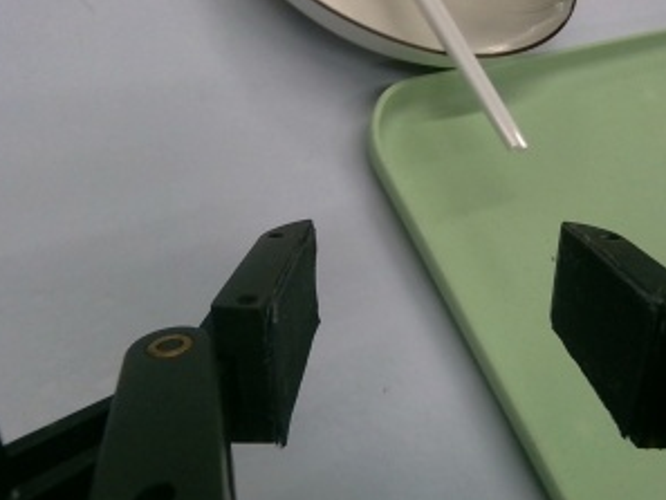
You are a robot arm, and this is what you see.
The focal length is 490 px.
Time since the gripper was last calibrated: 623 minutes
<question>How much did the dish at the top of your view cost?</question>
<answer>I can't tell from the photo.</answer>
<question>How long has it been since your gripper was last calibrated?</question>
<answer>It has been 623 minutes since my gripper was last calibrated.</answer>
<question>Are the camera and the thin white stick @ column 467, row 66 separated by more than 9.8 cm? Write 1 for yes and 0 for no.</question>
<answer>1</answer>
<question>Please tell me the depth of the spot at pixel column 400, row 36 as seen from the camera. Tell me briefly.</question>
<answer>The z-distance from the camera to the spot at pixel column 400, row 36 is 21.7 cm.</answer>
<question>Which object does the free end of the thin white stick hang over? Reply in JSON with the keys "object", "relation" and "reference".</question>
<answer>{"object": "thin white stick", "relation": "over", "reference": "green tray"}</answer>
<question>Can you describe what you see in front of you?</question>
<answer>My two dark gripper fingers are open above a pale surface, with a green tray to the right and, at the top, part of a dark-rimmed white dish with a thin white stick extending from it.</answer>
